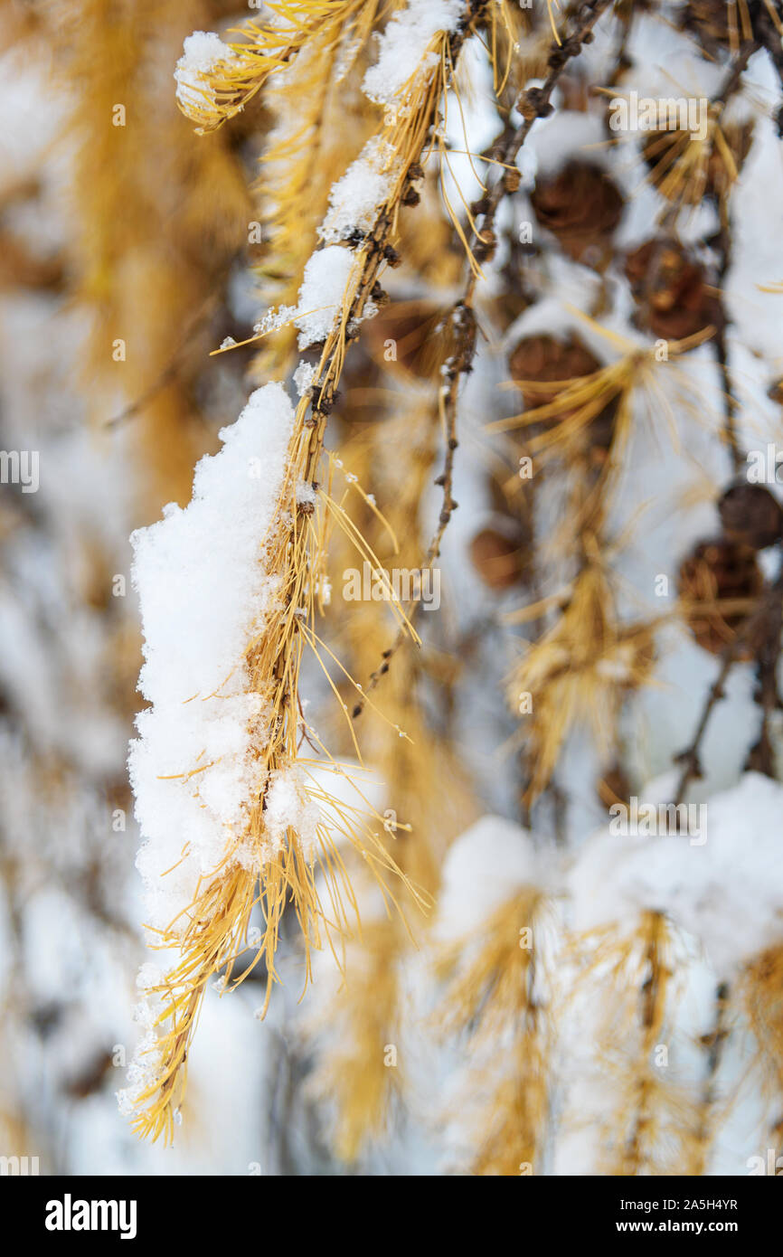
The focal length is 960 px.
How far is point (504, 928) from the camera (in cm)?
20.2
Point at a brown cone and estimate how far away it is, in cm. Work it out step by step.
Position in the image: (554, 370)
Edge pixels: (525, 337), (611, 442)
Size in the image = sqrt((611 - 525)^2 + (442 - 337)^2) = 136 px
Actual size ≈ 2.7 cm
Distance from the camera = focal length * actual size / size in the image = 960 * 2.7 / 136 = 19.1 cm
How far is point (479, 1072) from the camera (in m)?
0.202
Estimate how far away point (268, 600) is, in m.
0.105
